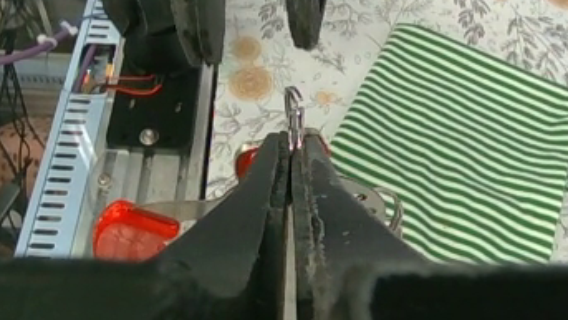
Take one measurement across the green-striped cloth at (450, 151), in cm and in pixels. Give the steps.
Real span: about 18.9 cm
Opposite edges: (348, 109), (562, 199)
Apparent span = sqrt((562 - 348)^2 + (199 - 109)^2) = 232 px
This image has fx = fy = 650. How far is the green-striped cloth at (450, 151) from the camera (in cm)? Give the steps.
Depth = focal length * real span / apparent span = 650 * 18.9 / 232 = 53.0 cm
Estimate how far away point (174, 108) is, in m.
0.553
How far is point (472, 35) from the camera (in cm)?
64.6
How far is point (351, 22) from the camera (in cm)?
64.5
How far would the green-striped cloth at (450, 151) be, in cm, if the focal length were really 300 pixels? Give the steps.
Depth = focal length * real span / apparent span = 300 * 18.9 / 232 = 24.4 cm
